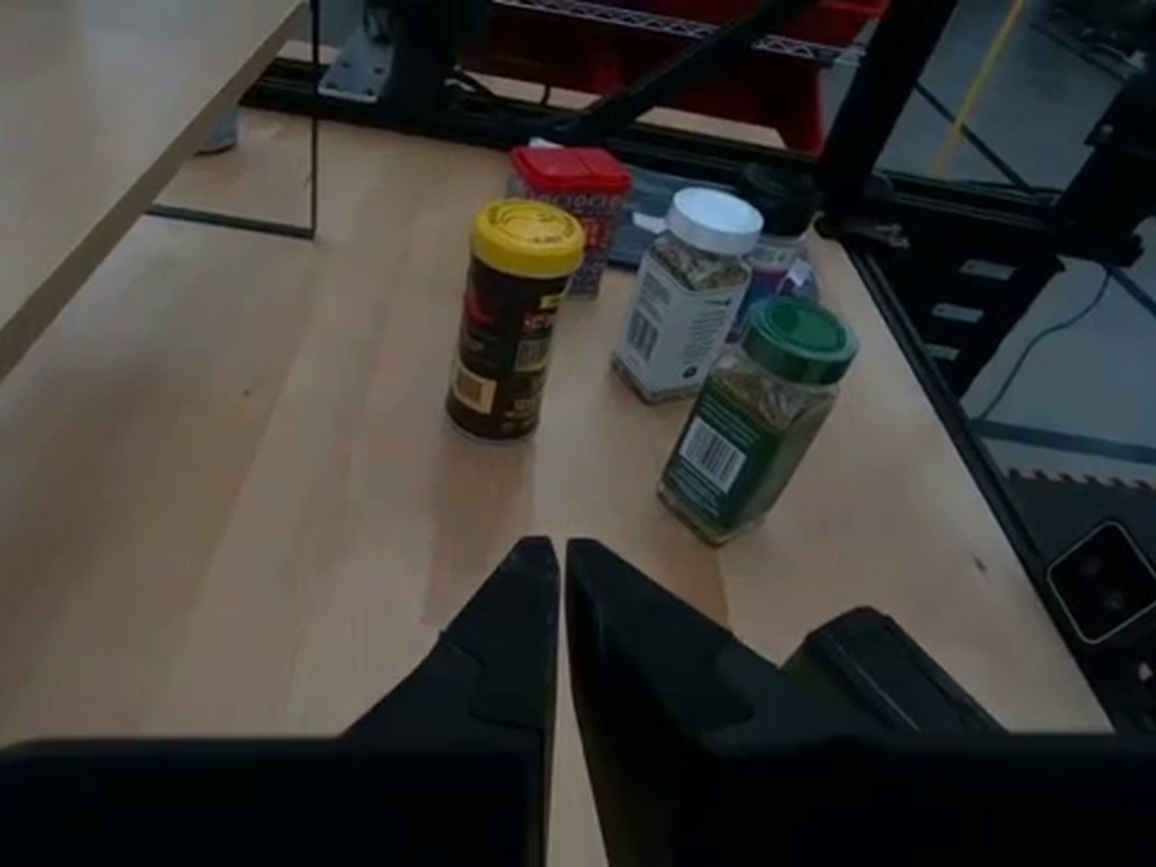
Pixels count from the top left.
is the yellow-lidded jar seen at <526, 232> more than 80 mm across
Return JSON.
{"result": false}
Hey, how would you shift the yellow-lidded jar seen at <526, 232> so it ends up where the white-capped jar seen at <692, 278> is? Use the camera's left/right, up/down and forward/back. Answer in millimetres. Positive means right and down and forward. Return JSON.
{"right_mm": 84, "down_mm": 8, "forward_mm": 55}
